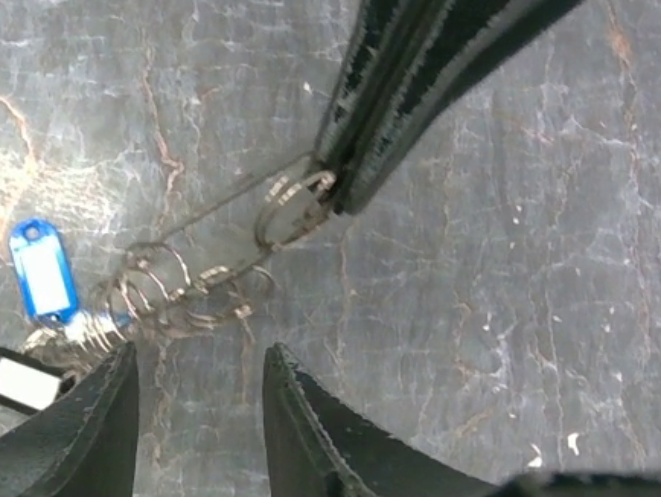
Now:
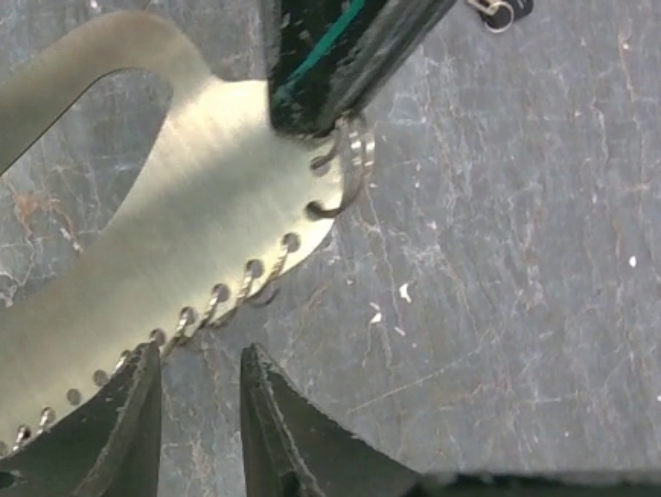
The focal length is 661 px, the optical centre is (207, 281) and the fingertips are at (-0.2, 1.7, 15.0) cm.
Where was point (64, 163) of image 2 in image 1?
[245, 229]
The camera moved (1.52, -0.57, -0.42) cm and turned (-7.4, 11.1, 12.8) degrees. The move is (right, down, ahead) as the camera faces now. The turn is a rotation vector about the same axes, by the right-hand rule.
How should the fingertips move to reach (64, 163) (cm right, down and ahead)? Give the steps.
Same point in image 1: (245, 229)
Lens distortion: small
Without the rotation = (245, 229) rotated by (7.4, -11.1, -12.8) degrees = (94, 148)
Parallax in x = 94 - 64 = 30 px
Pixels from centre = 94 - 207 = -113 px
Depth = (focal length * move right - pixels from centre * move ahead) / parallax = (661 * 1.52 - (-113) * (-0.42)) / 30 = (1004.72 - 47.46) / 30 = 957.26 / 30 = 31.9 cm
Right of the camera = (x - centre x) * depth / focal length = (64 - 207) * 31.9 / 661 = -6.9 cm
Down from the camera = (y - centre y) * depth / focal length = (163 - 281) * 31.9 / 661 = -5.7 cm
From the fingertips = (right, down, depth) - fingertips = (-6.9, -5.7, 31.9) - (-0.2, 1.7, 15.0) = (-6.7, -7.4, 16.9) cm
Between the fingers? no
